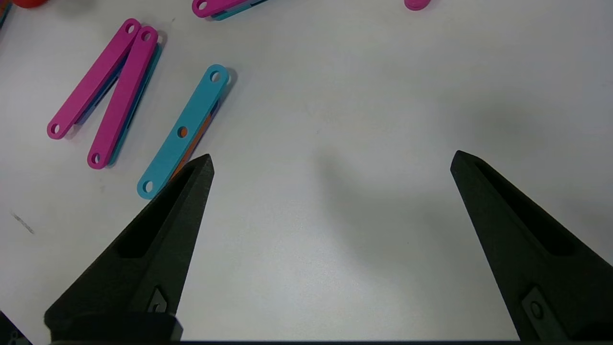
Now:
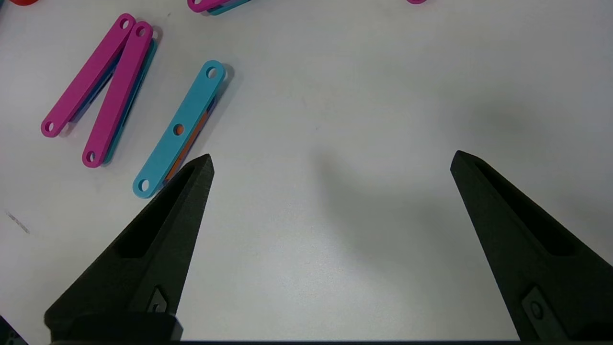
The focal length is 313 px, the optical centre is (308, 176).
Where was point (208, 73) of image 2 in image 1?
[211, 76]
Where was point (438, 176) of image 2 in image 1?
[439, 177]
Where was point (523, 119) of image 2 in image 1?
[519, 123]
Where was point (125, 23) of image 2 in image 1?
[131, 27]
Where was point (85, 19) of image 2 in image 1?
[91, 24]
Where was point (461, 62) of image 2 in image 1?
[460, 67]
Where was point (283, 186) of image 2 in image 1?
[285, 188]
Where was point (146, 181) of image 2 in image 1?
[150, 182]
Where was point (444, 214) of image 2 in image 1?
[442, 216]
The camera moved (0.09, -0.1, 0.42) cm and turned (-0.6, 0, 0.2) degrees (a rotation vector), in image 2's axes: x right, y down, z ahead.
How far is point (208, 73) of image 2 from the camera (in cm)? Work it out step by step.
In image 1: (211, 76)
Lens distortion: small
Without the rotation = (211, 76) rotated by (0.6, 0, -0.2) degrees = (210, 73)
Shift in x = 210 - 208 = 2 px, too small to triangulate
Depth by eye ~ 23.7 cm
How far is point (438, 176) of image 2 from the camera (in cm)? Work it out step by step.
In image 1: (439, 177)
Lens distortion: small
Without the rotation = (439, 177) rotated by (0.6, 0, -0.2) degrees = (439, 173)
Shift in y = 173 - 176 = -3 px, too small to triangulate
Depth by eye ~ 19.6 cm
